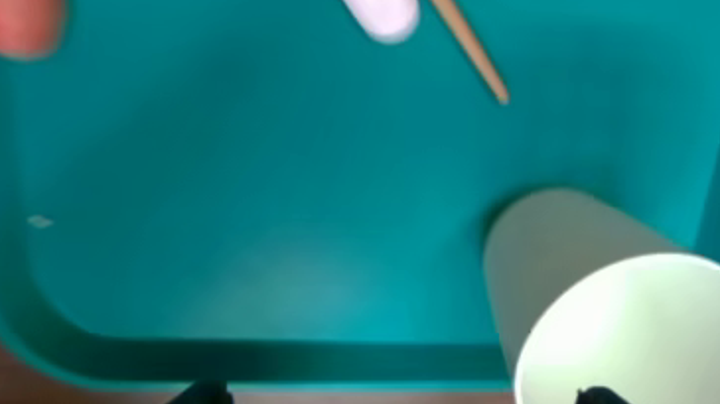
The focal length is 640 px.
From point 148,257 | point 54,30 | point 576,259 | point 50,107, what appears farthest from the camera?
point 148,257

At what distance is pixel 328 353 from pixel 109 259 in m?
0.095

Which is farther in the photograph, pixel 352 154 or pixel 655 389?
pixel 352 154

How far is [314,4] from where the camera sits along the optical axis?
0.740ft

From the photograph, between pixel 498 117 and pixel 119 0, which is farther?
pixel 498 117

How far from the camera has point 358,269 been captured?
0.263m

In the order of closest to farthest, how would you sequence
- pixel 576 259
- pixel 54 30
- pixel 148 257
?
pixel 576 259, pixel 54 30, pixel 148 257

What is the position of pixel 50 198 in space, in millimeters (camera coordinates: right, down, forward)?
(-115, -2, 246)

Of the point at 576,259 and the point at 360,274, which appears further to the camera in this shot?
the point at 360,274

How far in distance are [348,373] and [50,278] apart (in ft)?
0.403

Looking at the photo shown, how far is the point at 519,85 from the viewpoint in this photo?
0.786 feet

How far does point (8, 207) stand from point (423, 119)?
0.509 feet

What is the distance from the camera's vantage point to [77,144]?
0.240 m

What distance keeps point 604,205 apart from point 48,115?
20.4 cm

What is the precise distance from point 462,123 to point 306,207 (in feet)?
0.225

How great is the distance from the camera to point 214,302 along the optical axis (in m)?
0.265

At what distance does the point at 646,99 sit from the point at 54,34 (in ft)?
0.702

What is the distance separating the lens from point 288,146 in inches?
9.59

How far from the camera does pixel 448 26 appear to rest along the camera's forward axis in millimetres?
228

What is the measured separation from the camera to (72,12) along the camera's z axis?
22.3 centimetres

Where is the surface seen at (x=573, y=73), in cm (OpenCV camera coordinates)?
(8.2, -4.9, 23.9)

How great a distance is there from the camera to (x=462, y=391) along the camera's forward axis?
0.960 ft

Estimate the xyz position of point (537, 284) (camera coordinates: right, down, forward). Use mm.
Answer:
(54, 25, 193)
